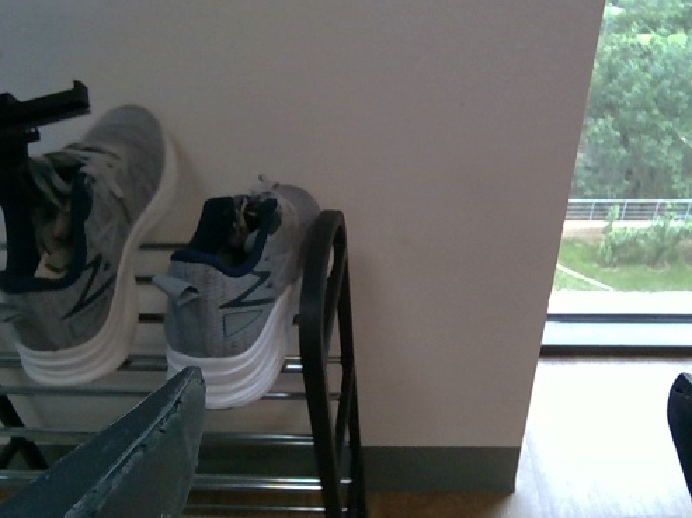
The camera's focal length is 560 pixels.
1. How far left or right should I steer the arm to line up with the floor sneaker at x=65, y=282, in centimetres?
left 23 cm
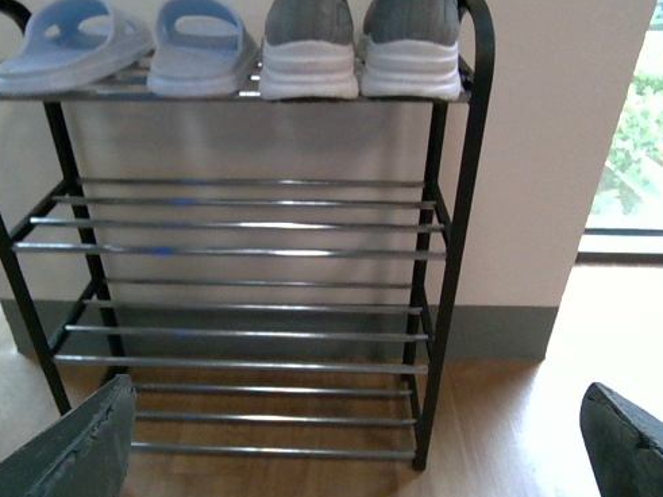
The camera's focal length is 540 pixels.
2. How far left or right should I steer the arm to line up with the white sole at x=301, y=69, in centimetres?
left 2 cm
